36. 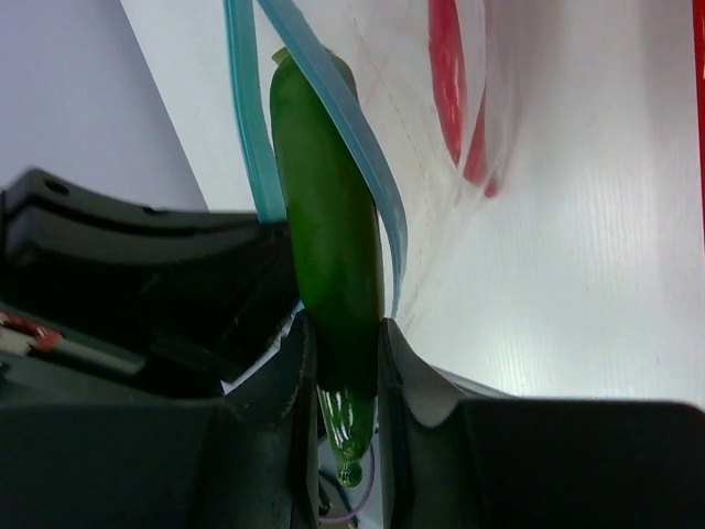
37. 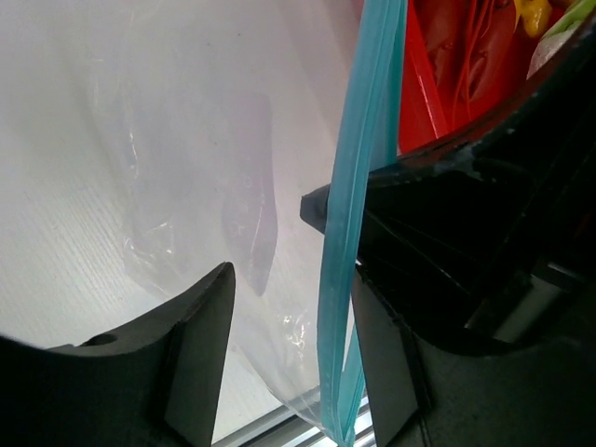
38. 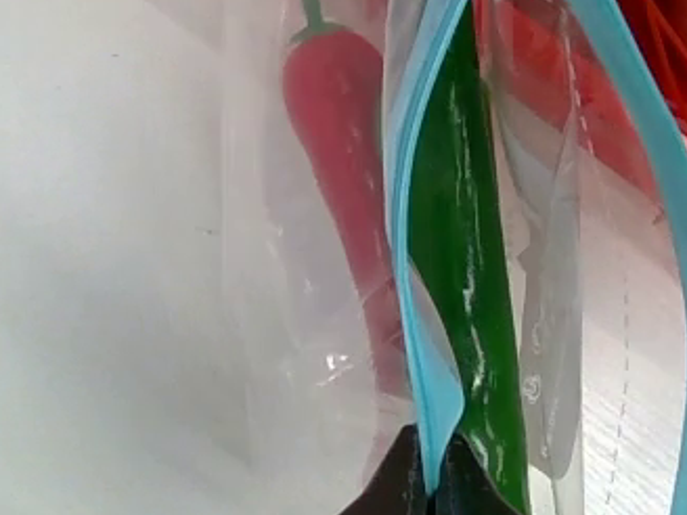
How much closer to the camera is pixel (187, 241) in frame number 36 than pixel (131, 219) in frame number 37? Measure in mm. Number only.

113

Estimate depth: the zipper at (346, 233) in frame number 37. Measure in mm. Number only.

121

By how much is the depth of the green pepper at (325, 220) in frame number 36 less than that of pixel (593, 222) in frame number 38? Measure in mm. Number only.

222

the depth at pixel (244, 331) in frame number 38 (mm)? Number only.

338

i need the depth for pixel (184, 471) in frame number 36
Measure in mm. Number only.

30

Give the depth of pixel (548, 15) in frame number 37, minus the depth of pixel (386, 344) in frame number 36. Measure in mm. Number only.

211

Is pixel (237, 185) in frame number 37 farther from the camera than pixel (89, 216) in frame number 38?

no

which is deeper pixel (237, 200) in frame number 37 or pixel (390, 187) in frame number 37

pixel (237, 200) in frame number 37

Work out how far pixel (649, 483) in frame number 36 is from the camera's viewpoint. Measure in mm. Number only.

30

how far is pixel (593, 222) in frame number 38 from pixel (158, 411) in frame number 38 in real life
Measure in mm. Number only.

196

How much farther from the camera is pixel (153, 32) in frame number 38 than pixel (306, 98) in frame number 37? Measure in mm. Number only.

62

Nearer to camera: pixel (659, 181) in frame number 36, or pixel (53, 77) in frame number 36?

pixel (659, 181) in frame number 36

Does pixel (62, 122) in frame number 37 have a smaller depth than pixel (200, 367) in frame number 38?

yes

